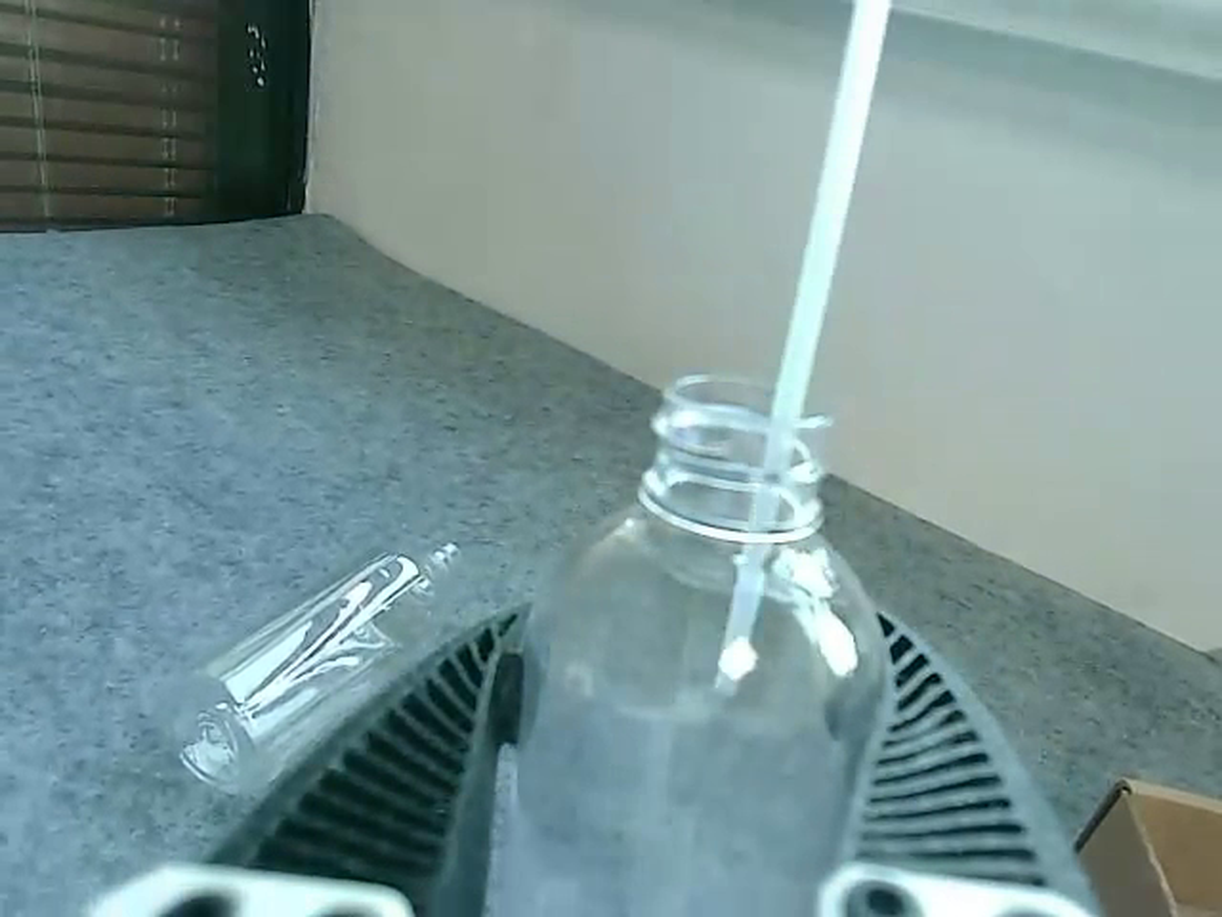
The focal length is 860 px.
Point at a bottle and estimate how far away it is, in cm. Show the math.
Location: (690, 765)
Opposite edges: (523, 638), (885, 674)
Size in pixels = √((885 − 523)² + (674 − 638)²) = 364 px
Actual size ≈ 4.8 cm
Distance from the camera = focal length × actual size / size in pixels = 860 × 4.8 / 364 = 11.3 cm
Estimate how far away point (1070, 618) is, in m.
0.42
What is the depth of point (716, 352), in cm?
53.4
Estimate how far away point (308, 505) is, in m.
0.38
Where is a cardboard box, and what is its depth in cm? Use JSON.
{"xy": [1152, 841], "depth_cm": 26.6}
